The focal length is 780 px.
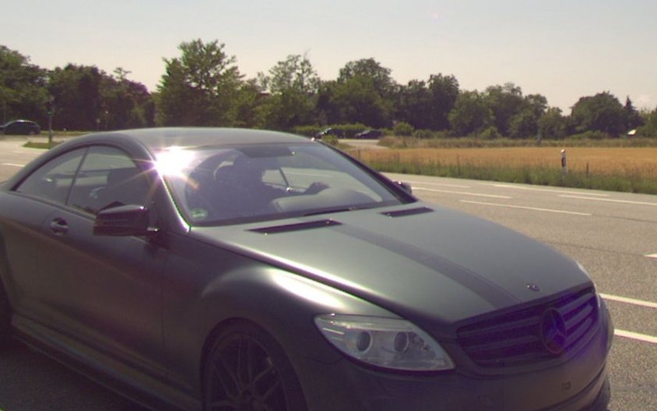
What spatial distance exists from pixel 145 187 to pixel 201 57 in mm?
48344

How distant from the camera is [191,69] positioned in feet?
175

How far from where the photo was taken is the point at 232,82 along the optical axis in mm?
53679

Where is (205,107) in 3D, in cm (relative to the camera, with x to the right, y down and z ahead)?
(-782, -635, 5181)

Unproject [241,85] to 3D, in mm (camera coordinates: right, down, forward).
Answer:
(-5955, -8308, 55391)

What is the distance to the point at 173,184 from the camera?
6315mm

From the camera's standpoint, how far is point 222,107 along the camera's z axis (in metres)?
55.6

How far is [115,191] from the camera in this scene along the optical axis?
6.17m

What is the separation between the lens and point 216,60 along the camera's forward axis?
5338cm

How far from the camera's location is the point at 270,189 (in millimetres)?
5876

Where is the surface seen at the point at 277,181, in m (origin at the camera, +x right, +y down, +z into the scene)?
(-0.36, -0.18, 5.84)

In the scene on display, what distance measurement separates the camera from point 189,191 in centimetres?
639

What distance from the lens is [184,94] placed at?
52181 millimetres

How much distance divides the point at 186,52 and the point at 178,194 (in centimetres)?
4989
